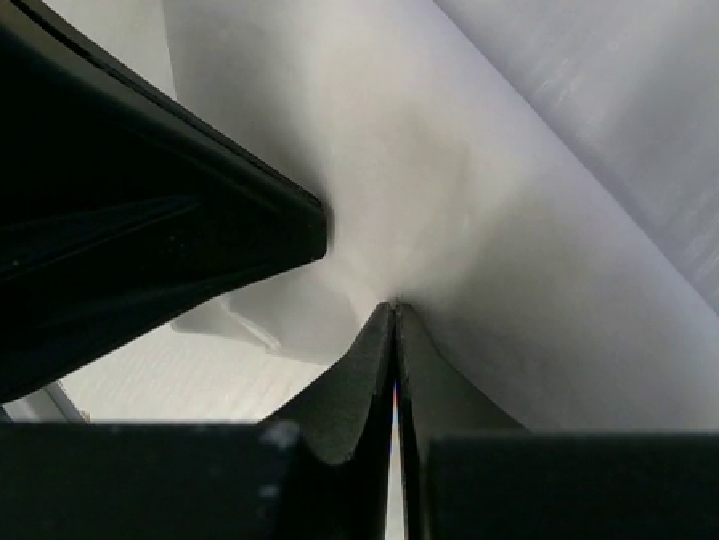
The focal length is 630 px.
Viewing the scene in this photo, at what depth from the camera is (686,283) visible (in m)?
0.121

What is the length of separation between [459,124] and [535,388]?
0.060 meters

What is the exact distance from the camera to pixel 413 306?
15.0 cm

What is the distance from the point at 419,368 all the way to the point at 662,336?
0.179ft

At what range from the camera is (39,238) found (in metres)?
0.108

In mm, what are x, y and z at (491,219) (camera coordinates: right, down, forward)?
(29, -11, 135)

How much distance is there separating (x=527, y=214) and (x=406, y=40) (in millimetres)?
47

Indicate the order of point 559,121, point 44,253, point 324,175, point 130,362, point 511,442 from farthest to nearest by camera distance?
point 130,362 → point 324,175 → point 559,121 → point 44,253 → point 511,442

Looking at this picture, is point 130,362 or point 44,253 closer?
point 44,253

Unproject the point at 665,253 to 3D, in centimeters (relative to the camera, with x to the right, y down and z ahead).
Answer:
(6.2, -0.3, 12.3)

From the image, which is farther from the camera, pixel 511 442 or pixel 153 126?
pixel 153 126

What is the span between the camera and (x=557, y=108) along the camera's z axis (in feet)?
0.431

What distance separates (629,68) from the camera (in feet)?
0.404

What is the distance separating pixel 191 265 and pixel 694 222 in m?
0.101

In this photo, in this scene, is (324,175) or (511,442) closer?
(511,442)

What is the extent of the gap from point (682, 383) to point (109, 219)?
0.114 metres

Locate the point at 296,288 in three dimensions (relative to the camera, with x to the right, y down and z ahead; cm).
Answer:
(-1.6, 0.5, 16.6)

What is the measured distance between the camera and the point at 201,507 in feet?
0.106

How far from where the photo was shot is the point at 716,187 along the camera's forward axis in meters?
0.117

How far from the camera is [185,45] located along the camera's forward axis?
16.7cm

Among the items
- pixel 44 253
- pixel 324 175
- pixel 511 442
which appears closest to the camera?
pixel 511 442

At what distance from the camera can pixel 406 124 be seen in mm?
141

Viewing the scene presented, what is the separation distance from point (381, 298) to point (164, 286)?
5.2cm
